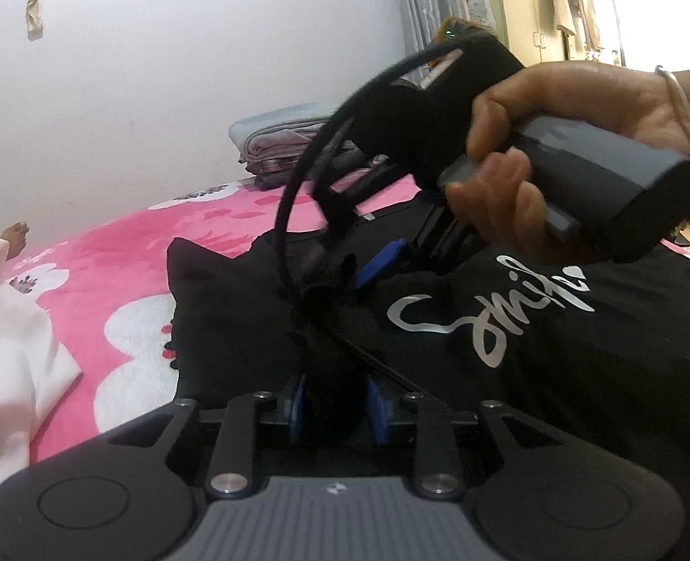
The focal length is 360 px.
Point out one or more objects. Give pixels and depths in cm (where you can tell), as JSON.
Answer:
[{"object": "black T-shirt", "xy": [572, 374], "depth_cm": 16.0}, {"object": "pink flowered blanket", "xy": [131, 264], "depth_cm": 36.9}, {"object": "black cable", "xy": [289, 196]}]

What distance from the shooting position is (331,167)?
20.1 centimetres

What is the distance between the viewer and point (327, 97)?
1.47m

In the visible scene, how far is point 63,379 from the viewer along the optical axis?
169 mm

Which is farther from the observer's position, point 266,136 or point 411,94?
point 266,136

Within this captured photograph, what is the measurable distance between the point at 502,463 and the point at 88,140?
1483 mm

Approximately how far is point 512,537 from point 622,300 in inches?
10.26

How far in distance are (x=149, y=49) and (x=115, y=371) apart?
4.607 ft

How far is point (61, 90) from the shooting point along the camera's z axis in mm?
886

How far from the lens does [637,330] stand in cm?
18.7

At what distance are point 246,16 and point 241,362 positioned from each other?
5.155 feet

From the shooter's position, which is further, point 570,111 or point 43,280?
point 43,280

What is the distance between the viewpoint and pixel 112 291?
12.12 inches

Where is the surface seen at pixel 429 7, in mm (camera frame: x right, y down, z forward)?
(389, -1235, 1248)

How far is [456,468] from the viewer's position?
0.206 feet

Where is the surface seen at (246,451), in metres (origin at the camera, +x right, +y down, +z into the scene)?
(-0.021, 0.036, 0.068)

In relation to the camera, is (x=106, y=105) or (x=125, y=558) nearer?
(x=125, y=558)

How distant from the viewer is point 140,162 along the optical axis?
3.800 feet
